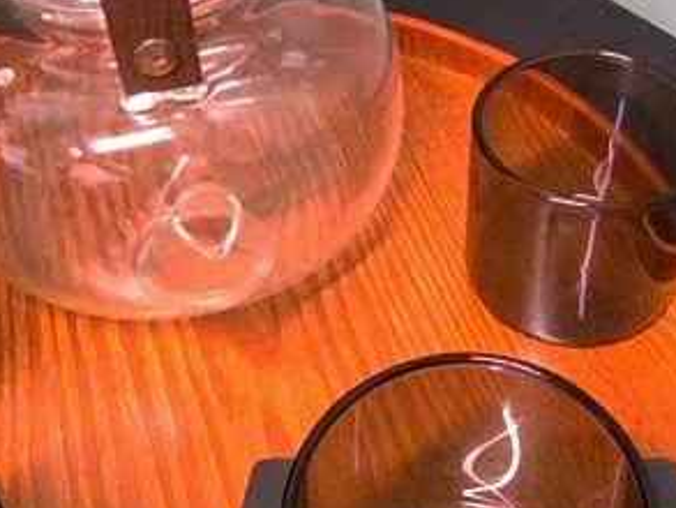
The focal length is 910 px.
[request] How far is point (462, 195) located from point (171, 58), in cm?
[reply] around 12.8cm
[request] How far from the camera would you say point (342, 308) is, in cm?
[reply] around 27.7cm
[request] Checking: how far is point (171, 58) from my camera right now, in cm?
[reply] around 21.0cm
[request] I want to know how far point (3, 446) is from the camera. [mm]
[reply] around 253mm
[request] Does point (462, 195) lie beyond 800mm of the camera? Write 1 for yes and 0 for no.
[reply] 0
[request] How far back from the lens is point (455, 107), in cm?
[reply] around 34.0cm
